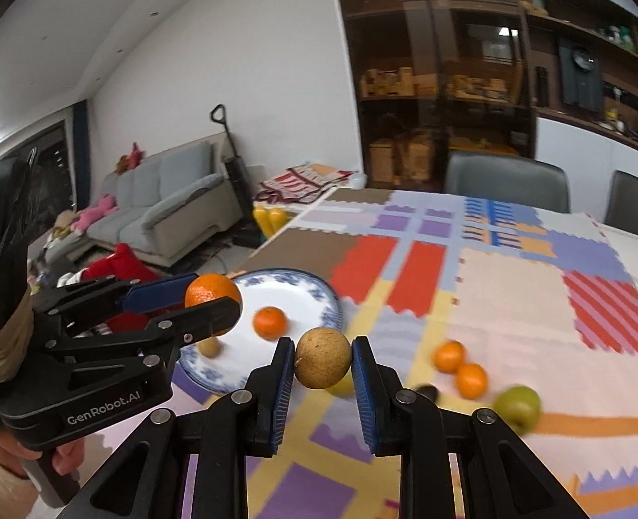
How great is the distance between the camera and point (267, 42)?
4.575 feet

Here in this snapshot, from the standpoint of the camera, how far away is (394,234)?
484 mm

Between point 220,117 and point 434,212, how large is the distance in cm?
184.6

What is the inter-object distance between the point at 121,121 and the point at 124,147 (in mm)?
379

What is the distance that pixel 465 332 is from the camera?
27.5cm

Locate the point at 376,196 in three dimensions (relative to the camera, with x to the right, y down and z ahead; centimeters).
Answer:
(14.2, -15.8, 66.2)

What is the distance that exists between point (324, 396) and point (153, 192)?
2840 mm

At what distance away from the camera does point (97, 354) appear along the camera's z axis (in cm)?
8.5

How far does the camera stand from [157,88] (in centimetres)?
199.8

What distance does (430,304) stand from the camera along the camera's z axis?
1.065 ft

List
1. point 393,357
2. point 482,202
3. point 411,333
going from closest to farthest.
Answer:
point 393,357 < point 411,333 < point 482,202

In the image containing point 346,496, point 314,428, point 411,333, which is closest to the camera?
point 346,496

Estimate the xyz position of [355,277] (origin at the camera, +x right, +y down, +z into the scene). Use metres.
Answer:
(0.054, 0.026, 0.397)

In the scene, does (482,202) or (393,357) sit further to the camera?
(482,202)

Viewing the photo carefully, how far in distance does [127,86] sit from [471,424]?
3795 mm

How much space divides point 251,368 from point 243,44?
6.892 ft

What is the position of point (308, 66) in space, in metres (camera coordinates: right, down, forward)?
(-0.070, -1.206, 1.406)

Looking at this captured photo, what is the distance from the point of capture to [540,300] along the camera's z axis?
283 millimetres

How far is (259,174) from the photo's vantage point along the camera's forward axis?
2.052 m

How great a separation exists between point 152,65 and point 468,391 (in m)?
3.258

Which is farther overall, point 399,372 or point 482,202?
point 482,202

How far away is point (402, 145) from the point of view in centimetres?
126.4

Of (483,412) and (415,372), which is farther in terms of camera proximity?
(415,372)
